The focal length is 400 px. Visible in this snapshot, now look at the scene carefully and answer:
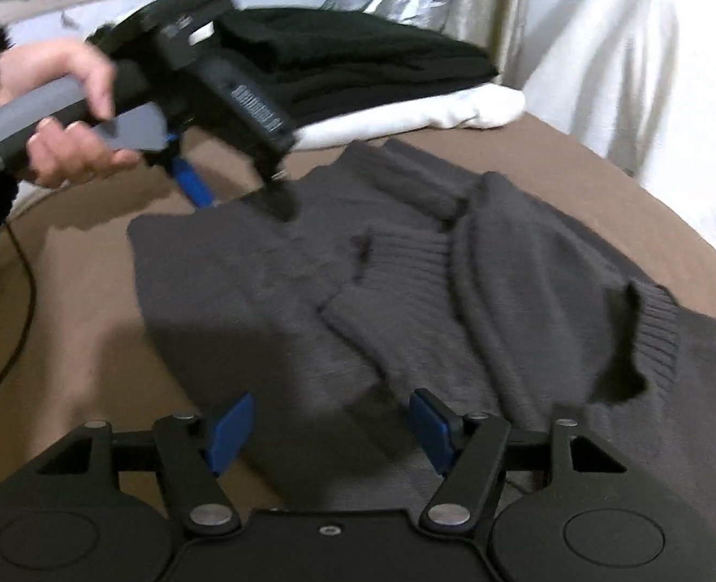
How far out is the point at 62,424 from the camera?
0.553 ft

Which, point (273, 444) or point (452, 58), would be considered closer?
point (273, 444)

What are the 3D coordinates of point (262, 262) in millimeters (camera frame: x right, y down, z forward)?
(-61, -18, 252)

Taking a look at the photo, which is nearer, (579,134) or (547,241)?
(547,241)

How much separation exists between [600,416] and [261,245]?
0.767ft

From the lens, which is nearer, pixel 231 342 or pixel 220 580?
pixel 220 580

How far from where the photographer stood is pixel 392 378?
0.646 feet

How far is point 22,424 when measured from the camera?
0.161 m

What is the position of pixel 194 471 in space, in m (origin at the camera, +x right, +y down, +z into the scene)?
(-0.031, 0.034, 0.066)

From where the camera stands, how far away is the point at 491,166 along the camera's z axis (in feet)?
1.308

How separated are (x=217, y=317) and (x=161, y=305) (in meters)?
0.041

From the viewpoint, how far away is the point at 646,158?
0.637 metres

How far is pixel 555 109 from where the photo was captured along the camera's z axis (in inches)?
32.17

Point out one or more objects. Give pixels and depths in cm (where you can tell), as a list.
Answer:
- white pillow (415, 116): 41.5 cm
- white cloth (657, 95)
- folded black garment (360, 63): 36.4 cm
- black cable (33, 300)

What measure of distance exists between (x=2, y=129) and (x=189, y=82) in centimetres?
11.0

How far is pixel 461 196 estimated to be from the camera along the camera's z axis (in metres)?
0.321

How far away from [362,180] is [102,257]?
0.224 meters

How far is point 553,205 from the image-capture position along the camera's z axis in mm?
356
